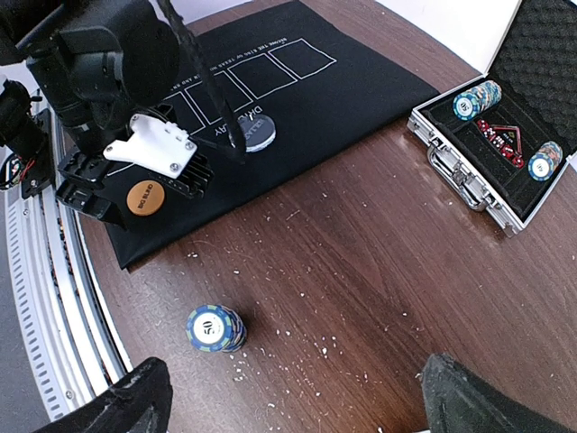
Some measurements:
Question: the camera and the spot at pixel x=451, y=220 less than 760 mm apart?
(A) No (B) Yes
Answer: B

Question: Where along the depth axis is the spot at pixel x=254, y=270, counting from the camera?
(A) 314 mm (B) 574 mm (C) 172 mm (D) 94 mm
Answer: A

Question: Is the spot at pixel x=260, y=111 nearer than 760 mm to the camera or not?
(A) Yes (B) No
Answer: A

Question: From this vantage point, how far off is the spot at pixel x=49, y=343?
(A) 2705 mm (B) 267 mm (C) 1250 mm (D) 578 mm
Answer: B

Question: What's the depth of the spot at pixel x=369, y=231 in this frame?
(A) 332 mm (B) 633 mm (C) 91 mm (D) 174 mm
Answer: A

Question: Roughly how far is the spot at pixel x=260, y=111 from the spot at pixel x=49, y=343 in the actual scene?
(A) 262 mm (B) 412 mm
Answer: B

